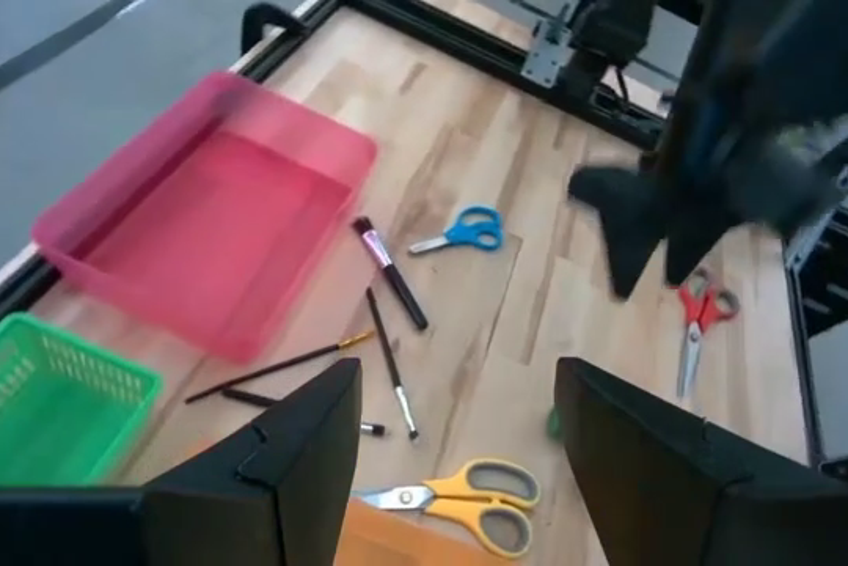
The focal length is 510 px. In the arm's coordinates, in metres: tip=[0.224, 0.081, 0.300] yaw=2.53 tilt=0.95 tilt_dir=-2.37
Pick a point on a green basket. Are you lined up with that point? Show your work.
Green basket: pixel (29, 418)
Going straight down, the gripper lands at: (321, 547)
Gap right in the image ≈ -0.215 m
Gap up in the image ≈ 0.073 m
Image right, in the arm's axes = (cos(yaw), sin(yaw)) = (cos(2.53), sin(2.53)) = (-0.819, 0.574)
Image up, in the arm's axes = (-sin(yaw), cos(yaw)) = (-0.574, -0.819)
Move = gap right · image right + gap up · image up = -0.215 · (-0.819, 0.574) + 0.073 · (-0.574, -0.819) = (0.134, -0.183) m
New position = tip + move = (0.224, 0.081) + (0.134, -0.183) = (0.358, -0.102) m
Distance to move = √(0.134² + (-0.183)²) = 0.227 m
Lined up (within 0.02 m)? 0.227 ≥ 0.02, so no
